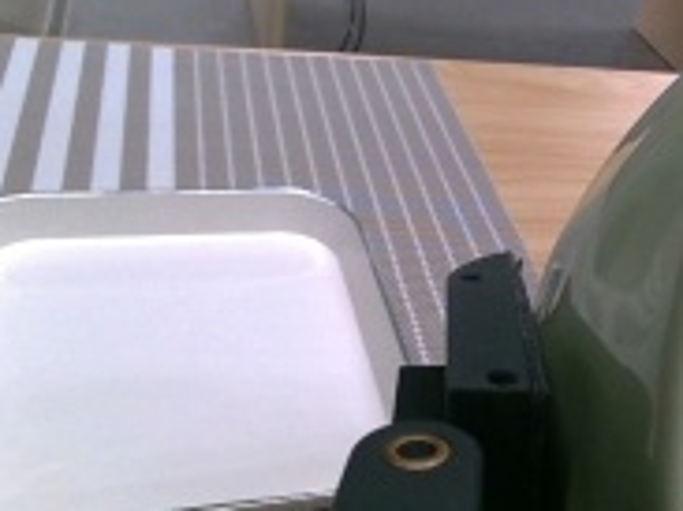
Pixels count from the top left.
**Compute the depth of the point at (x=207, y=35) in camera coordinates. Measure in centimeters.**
201.2 centimeters

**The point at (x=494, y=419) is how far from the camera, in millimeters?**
74 millimeters

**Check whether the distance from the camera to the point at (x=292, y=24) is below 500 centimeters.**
yes

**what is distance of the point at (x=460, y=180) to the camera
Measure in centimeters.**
40.3 centimeters

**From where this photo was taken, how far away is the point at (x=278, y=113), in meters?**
0.435 meters

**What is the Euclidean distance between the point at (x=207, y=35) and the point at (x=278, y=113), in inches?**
65.5 inches

